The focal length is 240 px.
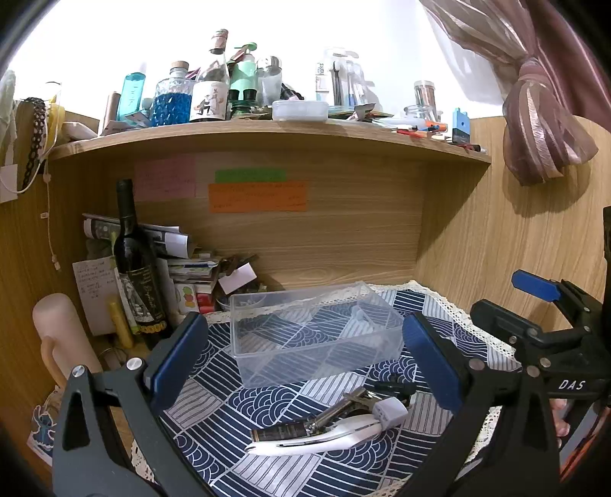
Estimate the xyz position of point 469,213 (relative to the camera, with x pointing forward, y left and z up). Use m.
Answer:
(0.401, -0.346, 0.071)

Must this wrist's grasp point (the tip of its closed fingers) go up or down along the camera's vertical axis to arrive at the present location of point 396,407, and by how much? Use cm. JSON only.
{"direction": "down", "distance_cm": 15.4}

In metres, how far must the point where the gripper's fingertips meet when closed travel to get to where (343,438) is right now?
0.176

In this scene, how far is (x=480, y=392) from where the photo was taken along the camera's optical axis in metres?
0.048

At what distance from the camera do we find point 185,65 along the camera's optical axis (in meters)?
0.230

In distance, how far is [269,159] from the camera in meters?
0.453

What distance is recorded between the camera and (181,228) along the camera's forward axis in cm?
45.2

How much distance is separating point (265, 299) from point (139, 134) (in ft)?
1.116

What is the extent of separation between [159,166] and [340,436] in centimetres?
54.6

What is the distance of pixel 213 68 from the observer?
23.9 cm

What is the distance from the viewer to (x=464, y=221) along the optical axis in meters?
0.418

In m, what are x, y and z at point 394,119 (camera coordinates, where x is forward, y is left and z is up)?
(0.323, -0.146, 0.207)

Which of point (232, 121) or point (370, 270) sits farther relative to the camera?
point (370, 270)

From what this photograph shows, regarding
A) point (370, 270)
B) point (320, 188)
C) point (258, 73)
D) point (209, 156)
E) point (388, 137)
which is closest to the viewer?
point (388, 137)

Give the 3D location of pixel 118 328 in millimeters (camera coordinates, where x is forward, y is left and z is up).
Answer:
(302, 333, -146)

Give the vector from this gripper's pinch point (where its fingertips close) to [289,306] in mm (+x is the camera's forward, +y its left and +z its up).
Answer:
(323, 31, -82)

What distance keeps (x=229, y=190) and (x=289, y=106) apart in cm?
27.1

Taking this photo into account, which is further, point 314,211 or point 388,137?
point 314,211

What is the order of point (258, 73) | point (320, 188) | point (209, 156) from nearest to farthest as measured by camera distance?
1. point (258, 73)
2. point (209, 156)
3. point (320, 188)

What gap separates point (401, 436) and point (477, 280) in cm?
34.5

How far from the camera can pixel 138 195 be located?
40.6 cm

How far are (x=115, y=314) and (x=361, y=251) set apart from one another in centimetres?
55.0

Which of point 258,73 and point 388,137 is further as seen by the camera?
point 258,73

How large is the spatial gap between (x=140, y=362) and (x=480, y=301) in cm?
17.8

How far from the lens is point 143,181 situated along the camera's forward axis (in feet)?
1.313

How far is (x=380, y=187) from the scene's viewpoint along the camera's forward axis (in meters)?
0.522

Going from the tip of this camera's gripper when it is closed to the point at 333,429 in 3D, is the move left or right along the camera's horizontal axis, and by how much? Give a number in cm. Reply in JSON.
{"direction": "right", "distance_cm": 3.1}
